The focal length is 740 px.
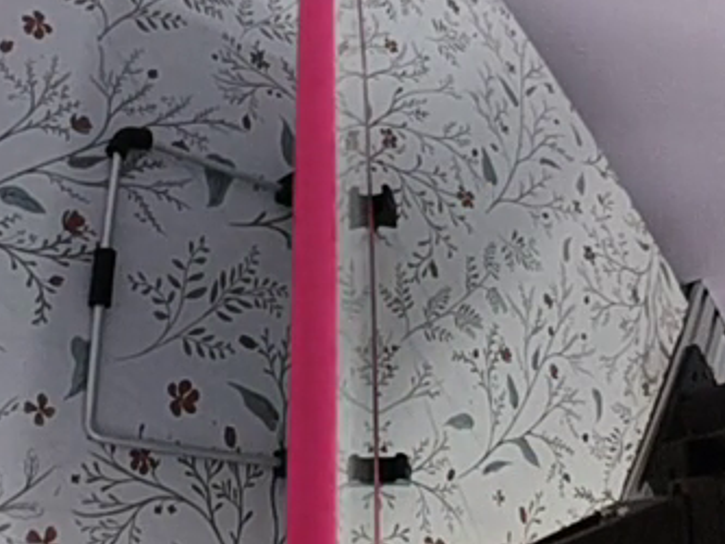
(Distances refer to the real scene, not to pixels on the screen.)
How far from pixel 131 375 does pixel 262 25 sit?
24.8 centimetres

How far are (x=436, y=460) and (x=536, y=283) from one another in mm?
190

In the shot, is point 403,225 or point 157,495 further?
point 403,225

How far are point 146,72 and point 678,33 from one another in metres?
0.540

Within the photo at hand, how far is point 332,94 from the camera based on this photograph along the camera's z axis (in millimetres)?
114

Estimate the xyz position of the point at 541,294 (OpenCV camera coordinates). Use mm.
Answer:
(134, 18, 548)

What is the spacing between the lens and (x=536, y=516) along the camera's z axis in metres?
0.458

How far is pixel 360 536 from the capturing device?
359mm

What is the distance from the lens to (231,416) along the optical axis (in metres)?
0.338

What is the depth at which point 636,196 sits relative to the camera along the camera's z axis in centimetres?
77.6

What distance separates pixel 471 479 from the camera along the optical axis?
1.407 feet

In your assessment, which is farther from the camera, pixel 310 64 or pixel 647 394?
pixel 647 394

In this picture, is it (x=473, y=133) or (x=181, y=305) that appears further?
(x=473, y=133)

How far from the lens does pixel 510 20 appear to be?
0.693 m

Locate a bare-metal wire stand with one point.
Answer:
[101,297]

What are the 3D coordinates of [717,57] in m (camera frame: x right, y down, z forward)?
(0.354, -0.207, 0.659)

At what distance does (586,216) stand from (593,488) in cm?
24.8

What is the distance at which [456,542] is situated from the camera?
403 mm
